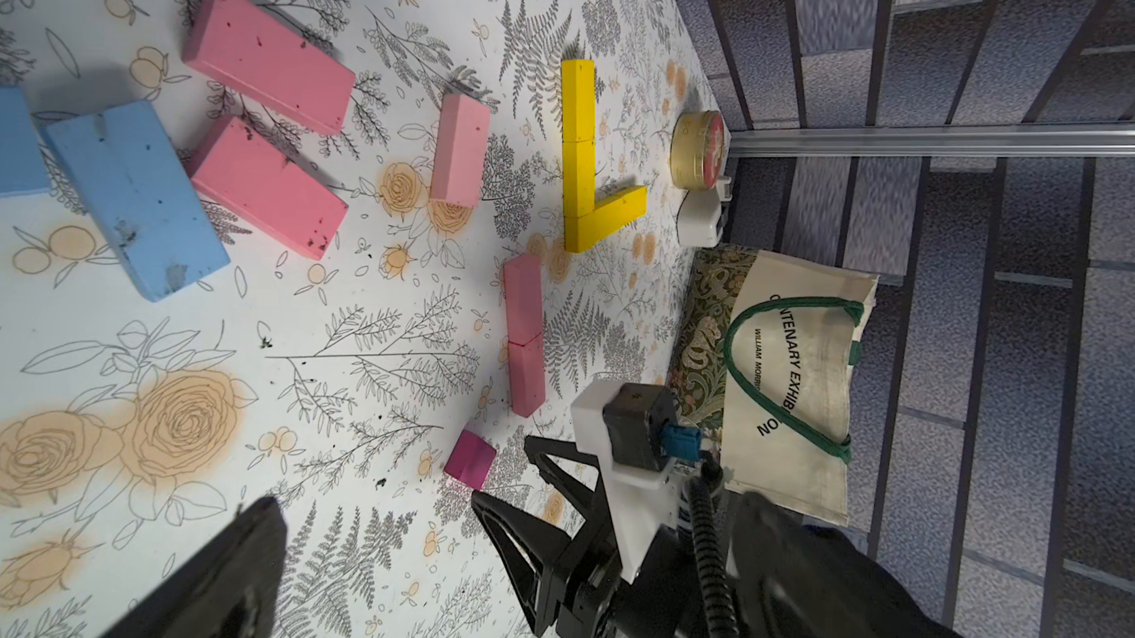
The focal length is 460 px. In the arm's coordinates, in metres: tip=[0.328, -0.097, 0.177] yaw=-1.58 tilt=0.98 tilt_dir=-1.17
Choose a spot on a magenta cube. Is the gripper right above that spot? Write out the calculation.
Magenta cube: at (471, 459)
Spot straight below the gripper: (195, 357)
Offset right in the picture ≈ 0.157 m
Offset up in the picture ≈ -0.112 m
Picture right, in the arm's axes = (cos(yaw), sin(yaw)) = (cos(-1.58), sin(-1.58)) = (-0.009, -1.000)
Picture up, in the arm's axes = (-sin(yaw), cos(yaw)) = (1.000, -0.009)
Move = offset right * picture right + offset up * picture up = 0.157 * (-0.009, -1.000) + (-0.112) * (1.000, -0.009) = (-0.113, -0.156) m
New position = tip + move = (0.328, -0.097) + (-0.113, -0.156) = (0.215, -0.253) m
Length of the move = sqrt((-0.113)^2 + (-0.156)^2) = 0.193 m
Lined up (within 0.02 m)? 0.193 >= 0.02, so no
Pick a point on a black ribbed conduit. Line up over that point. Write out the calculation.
Black ribbed conduit: at (720, 612)
Spot straight below the gripper: (195, 357)
Offset right in the picture ≈ 0.056 m
Offset up in the picture ≈ -0.046 m
Picture right, in the arm's axes = (cos(yaw), sin(yaw)) = (cos(-1.58), sin(-1.58)) = (-0.009, -1.000)
Picture up, in the arm's axes = (-sin(yaw), cos(yaw)) = (1.000, -0.009)
Move = offset right * picture right + offset up * picture up = 0.056 * (-0.009, -1.000) + (-0.046) * (1.000, -0.009) = (-0.047, -0.056) m
New position = tip + move = (0.328, -0.097) + (-0.047, -0.056) = (0.281, -0.153) m
Length of the move = sqrt((-0.047)^2 + (-0.056)^2) = 0.073 m
Already lined up (within 0.02 m)? 0.073 >= 0.02, so no
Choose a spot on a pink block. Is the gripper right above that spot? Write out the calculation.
Pink block: at (245, 49)
Spot straight below the gripper: (195, 357)
Offset right in the picture ≈ 0.018 m
Offset up in the picture ≈ 0.112 m
Picture right, in the arm's axes = (cos(yaw), sin(yaw)) = (cos(-1.58), sin(-1.58)) = (-0.009, -1.000)
Picture up, in the arm's axes = (-sin(yaw), cos(yaw)) = (1.000, -0.009)
Move = offset right * picture right + offset up * picture up = 0.018 * (-0.009, -1.000) + 0.112 * (1.000, -0.009) = (0.112, -0.019) m
New position = tip + move = (0.328, -0.097) + (0.112, -0.019) = (0.440, -0.116) m
Length of the move = sqrt(0.112^2 + (-0.019)^2) = 0.114 m
Lined up (within 0.02 m)? 0.114 >= 0.02, so no
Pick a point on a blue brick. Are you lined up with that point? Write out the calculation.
Blue brick: at (113, 148)
Spot straight below the gripper: (195, 357)
Offset right in the picture ≈ -0.024 m
Offset up in the picture ≈ 0.076 m
Picture right, in the arm's axes = (cos(yaw), sin(yaw)) = (cos(-1.58), sin(-1.58)) = (-0.009, -1.000)
Picture up, in the arm's axes = (-sin(yaw), cos(yaw)) = (1.000, -0.009)
Move = offset right * picture right + offset up * picture up = -0.024 * (-0.009, -1.000) + 0.076 * (1.000, -0.009) = (0.076, 0.023) m
New position = tip + move = (0.328, -0.097) + (0.076, 0.023) = (0.404, -0.074) m
Length of the move = sqrt(0.076^2 + 0.023^2) = 0.079 m
Lined up (within 0.02 m)? 0.079 >= 0.02, so no
